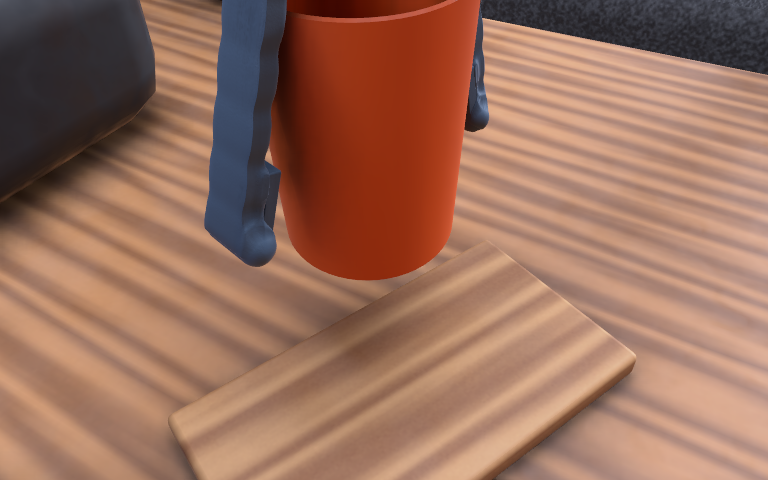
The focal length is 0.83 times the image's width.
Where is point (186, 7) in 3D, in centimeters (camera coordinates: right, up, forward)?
(-23.1, 27.2, 74.6)

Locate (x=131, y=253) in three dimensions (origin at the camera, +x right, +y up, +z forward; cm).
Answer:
(-17.2, -0.9, 43.4)

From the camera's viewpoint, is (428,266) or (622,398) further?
(428,266)

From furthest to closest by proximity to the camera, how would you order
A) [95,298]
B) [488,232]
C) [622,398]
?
[488,232] > [95,298] > [622,398]

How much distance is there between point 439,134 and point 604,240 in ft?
0.739

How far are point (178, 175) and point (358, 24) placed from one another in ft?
1.093

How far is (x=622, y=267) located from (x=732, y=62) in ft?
3.046

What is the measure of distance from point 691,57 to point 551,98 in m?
0.757

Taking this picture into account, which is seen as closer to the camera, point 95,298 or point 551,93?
point 95,298

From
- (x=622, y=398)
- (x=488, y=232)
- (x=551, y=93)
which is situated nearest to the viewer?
(x=622, y=398)

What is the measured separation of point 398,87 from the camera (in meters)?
0.223

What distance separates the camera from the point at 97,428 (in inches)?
13.16

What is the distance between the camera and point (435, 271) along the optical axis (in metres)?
0.391

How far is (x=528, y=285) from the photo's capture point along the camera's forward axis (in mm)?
380

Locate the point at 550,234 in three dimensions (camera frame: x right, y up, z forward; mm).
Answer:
(114, 4, 437)

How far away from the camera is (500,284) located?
1.251 feet

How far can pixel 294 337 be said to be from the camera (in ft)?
1.234

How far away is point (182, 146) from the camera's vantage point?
0.529 meters

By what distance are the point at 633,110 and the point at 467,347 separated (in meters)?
0.317

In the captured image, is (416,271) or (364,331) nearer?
(364,331)

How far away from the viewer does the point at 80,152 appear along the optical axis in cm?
51.4

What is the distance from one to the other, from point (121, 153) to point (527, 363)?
0.372 metres

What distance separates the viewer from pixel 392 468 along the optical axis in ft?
0.972
